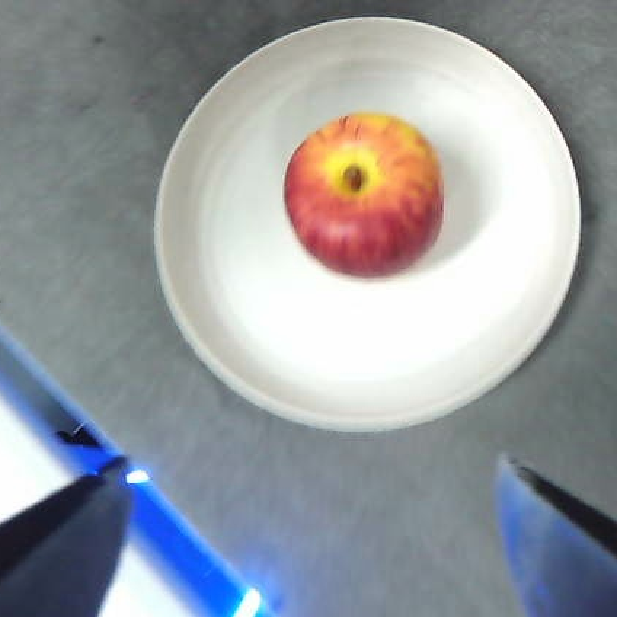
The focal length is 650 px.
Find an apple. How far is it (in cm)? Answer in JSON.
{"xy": [361, 195], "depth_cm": 26.9}
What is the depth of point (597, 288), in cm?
32.0
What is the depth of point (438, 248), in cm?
32.8
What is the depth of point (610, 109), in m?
0.33
